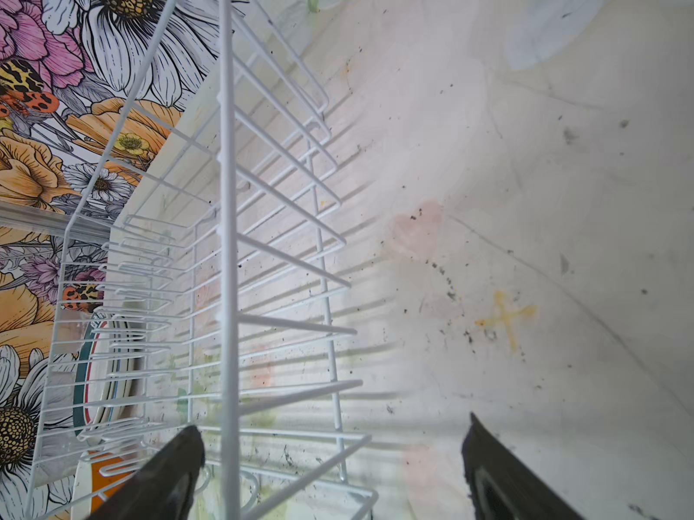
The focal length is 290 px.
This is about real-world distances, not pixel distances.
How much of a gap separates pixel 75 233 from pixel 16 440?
1.488ft

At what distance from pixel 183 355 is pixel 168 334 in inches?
2.47

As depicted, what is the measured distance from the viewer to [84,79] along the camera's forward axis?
17.43 inches

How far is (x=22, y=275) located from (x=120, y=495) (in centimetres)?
91.2

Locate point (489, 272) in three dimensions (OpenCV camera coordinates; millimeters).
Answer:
(71, 7, 149)

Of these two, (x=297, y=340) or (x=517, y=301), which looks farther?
(x=297, y=340)

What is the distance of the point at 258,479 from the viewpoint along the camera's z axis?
229 millimetres

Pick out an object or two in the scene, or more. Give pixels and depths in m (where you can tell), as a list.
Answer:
- rack [230,225]
- teal-rimmed plate [81,374]: 0.506 m

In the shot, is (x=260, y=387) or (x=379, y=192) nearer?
(x=379, y=192)

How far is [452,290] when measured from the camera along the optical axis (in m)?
0.158

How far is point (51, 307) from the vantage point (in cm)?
65.7

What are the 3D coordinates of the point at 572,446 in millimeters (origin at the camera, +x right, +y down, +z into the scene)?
(90, 70, 118)

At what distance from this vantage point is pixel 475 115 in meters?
0.168

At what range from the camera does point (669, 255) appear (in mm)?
112

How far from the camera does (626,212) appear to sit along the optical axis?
4.79 inches

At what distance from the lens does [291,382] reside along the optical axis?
22.4 cm

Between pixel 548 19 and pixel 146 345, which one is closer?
pixel 548 19

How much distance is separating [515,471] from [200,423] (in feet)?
1.074
